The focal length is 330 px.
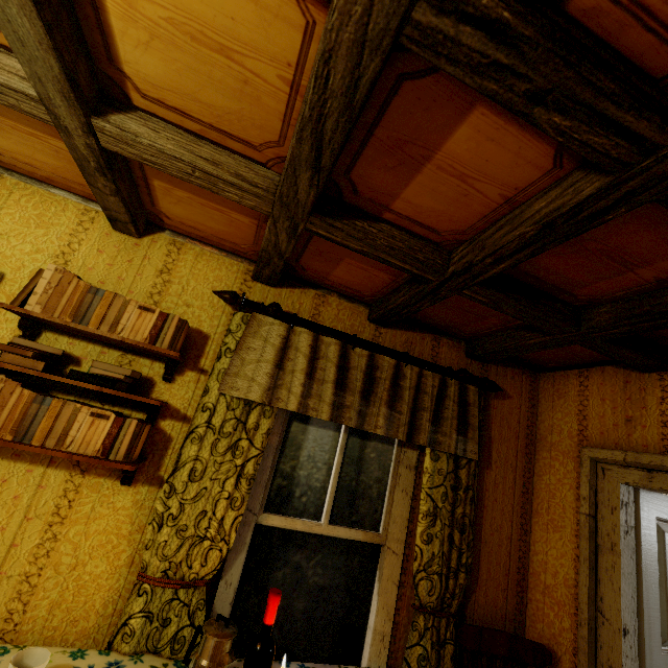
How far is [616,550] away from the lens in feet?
6.44

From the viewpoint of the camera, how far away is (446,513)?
2119 mm

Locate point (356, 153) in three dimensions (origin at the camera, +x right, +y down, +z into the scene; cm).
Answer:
(8, -64, 119)

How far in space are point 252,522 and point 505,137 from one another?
2.10m

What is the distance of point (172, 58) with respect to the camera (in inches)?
40.2

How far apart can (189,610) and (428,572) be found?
4.31 ft

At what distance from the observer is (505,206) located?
126cm

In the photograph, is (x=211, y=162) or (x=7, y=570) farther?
(x=7, y=570)

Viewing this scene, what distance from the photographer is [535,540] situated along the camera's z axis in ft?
7.95

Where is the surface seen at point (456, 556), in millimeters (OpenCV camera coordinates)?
(759, 1380, 2068)

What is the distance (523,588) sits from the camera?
236 cm

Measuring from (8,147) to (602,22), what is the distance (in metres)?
2.39

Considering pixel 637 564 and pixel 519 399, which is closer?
pixel 637 564

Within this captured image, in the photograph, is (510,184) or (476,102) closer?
(476,102)

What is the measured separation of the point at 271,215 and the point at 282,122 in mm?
385

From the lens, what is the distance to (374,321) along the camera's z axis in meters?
2.37

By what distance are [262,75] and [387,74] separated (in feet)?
1.24

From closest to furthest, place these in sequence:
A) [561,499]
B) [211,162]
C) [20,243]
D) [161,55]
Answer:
1. [161,55]
2. [211,162]
3. [20,243]
4. [561,499]

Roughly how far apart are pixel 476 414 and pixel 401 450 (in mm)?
564

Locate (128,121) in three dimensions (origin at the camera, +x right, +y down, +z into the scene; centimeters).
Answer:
(-75, -78, 122)

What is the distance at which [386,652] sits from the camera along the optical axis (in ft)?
6.37

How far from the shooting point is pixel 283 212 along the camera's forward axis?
1.41 meters

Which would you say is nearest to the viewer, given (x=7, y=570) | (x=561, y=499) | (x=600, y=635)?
(x=7, y=570)
